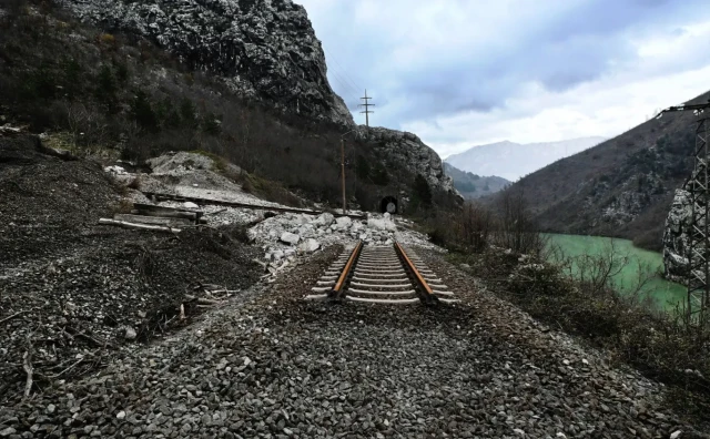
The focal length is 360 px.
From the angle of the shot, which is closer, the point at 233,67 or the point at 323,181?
the point at 323,181

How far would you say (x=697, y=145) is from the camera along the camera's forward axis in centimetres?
1545

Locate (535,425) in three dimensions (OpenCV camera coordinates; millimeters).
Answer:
(1403, 1602, 2770)

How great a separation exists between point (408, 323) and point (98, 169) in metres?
14.0

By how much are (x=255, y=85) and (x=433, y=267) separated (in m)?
67.6

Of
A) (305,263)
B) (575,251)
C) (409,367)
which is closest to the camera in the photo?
(409,367)

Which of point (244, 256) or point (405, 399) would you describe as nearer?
point (405, 399)

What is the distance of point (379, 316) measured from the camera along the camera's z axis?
4.95 metres

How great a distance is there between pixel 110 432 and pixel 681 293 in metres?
36.9

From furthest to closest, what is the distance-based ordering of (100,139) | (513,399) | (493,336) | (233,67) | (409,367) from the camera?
1. (233,67)
2. (100,139)
3. (493,336)
4. (409,367)
5. (513,399)

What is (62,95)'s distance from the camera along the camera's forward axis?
31.6m

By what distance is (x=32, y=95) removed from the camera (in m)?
28.3

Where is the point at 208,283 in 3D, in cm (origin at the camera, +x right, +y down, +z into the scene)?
(-278, 121, 673)

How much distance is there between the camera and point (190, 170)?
24.2m

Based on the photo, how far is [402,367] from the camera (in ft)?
12.0

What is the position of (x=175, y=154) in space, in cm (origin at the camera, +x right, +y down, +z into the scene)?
(-1331, -482, 2644)

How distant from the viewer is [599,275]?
10.2m

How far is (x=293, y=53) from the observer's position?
7331cm

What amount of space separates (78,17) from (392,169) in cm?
5733

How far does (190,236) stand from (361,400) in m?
6.78

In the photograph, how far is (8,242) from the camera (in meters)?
5.94

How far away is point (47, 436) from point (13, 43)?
51.9 m

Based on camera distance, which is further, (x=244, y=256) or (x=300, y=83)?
(x=300, y=83)
